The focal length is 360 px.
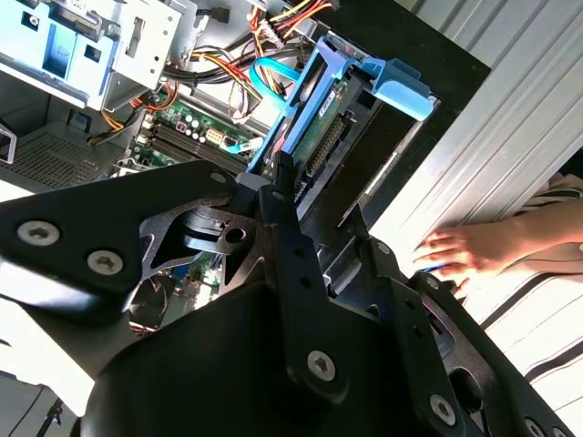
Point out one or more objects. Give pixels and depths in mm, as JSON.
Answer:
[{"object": "disk", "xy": [313, 114], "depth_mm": 157}]

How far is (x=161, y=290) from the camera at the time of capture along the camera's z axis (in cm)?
48.2

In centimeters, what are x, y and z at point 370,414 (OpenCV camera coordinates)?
(1.5, 3.7, 6.8)

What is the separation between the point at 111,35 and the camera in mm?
257

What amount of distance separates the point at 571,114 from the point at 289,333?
547 millimetres

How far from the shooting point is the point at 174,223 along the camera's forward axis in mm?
106

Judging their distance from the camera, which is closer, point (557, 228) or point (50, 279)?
point (50, 279)

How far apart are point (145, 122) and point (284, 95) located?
16.5cm

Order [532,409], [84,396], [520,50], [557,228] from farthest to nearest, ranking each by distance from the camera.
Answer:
[557,228] > [520,50] > [532,409] > [84,396]

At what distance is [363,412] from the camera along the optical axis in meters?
0.07

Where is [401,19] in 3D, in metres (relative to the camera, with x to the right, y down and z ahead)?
(0.076, -0.136, 0.246)

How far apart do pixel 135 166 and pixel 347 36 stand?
12.32 inches

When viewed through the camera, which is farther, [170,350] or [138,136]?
[138,136]

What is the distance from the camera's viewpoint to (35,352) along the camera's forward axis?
64 millimetres

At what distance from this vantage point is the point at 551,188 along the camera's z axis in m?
0.59

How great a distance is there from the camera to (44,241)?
6.5 centimetres

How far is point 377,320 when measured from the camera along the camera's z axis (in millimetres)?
94

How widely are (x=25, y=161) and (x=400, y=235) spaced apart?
1.565 feet
